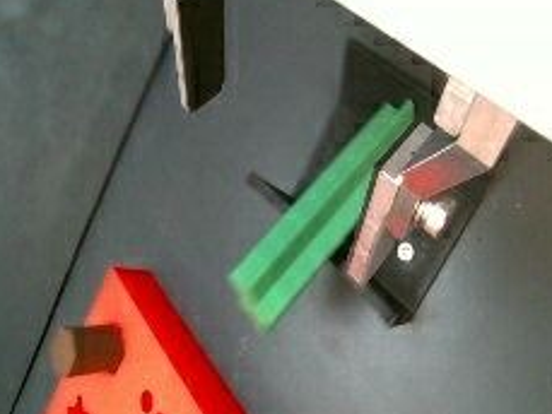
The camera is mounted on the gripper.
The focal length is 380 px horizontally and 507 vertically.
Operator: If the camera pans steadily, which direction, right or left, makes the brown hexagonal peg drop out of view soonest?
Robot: Right
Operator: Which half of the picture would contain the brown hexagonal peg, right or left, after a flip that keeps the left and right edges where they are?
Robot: Left
